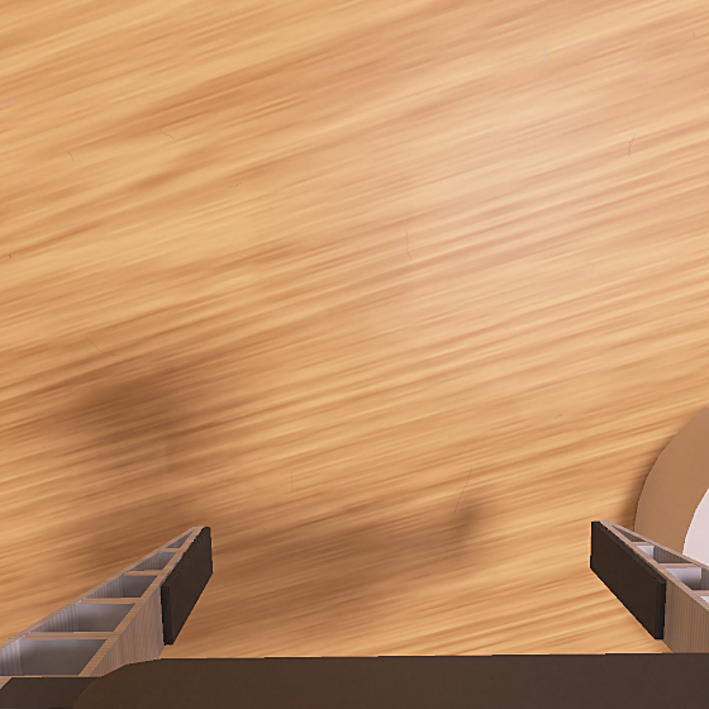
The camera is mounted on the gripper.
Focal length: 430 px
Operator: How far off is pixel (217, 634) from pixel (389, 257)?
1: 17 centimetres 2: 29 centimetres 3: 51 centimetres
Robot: 1
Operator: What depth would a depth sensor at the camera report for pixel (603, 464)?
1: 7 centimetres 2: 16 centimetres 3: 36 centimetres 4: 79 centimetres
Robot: 2
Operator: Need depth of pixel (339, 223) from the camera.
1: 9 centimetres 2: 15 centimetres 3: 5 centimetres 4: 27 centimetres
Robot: 2
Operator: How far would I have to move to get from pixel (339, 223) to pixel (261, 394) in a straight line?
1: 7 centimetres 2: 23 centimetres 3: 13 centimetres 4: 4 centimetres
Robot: 1
